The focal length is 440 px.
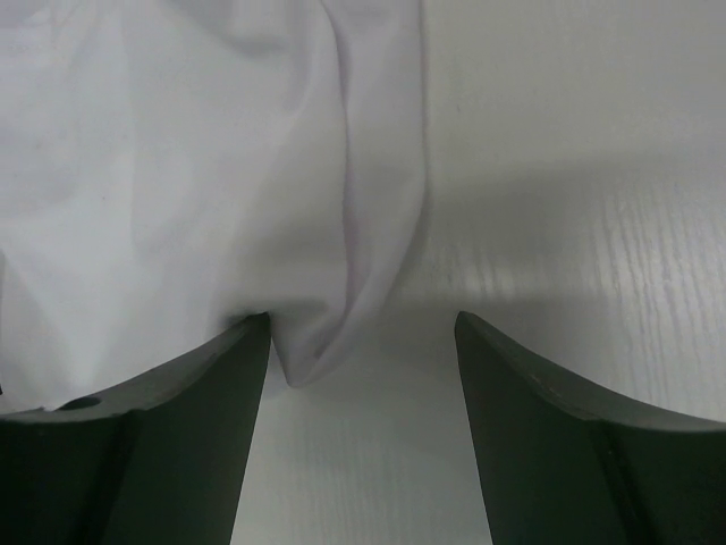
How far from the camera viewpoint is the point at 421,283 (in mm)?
157

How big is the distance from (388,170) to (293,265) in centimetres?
4.7

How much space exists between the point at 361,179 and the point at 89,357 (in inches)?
6.36

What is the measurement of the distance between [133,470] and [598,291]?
5.18 inches

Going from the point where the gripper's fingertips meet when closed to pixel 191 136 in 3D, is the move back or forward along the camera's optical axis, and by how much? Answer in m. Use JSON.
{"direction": "forward", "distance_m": 0.035}

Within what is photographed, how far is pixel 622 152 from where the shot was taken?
5.30 inches

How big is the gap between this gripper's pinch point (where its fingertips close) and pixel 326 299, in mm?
16

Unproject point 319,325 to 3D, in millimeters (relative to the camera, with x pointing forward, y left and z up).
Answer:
(153, 16, -16)

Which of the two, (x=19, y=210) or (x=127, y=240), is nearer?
(x=127, y=240)

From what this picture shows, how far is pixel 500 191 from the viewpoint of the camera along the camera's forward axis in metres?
0.147

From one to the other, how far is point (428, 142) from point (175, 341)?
12.7cm

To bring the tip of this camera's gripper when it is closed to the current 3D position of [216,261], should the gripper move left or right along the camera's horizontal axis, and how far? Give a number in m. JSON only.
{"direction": "left", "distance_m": 0.055}

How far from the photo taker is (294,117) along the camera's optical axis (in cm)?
16.3

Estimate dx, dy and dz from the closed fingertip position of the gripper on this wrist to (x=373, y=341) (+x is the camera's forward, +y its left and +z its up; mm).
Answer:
(13, -5, -5)

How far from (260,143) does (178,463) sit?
0.124m

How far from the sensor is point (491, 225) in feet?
0.487

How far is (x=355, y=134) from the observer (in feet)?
0.517

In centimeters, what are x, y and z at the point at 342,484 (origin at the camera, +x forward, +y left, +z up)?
(16.9, 0.9, -7.9)

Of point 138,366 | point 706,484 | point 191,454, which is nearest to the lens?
point 706,484

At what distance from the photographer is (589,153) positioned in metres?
0.138

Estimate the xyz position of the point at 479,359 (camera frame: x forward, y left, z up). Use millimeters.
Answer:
(127, -33, -23)

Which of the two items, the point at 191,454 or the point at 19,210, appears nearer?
the point at 191,454

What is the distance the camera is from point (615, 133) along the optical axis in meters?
0.135

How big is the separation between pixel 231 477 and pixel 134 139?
6.27 inches

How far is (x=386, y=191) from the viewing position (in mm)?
153

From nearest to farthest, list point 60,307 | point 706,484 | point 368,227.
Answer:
1. point 706,484
2. point 368,227
3. point 60,307

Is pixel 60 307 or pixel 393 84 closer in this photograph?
pixel 393 84
